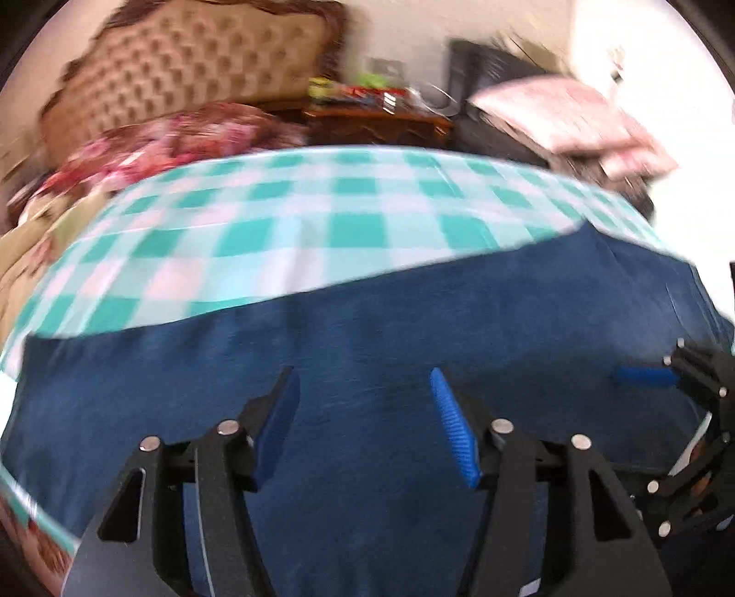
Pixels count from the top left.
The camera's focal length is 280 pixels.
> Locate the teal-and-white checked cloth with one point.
285,202
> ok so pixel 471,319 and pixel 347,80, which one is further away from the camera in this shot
pixel 347,80
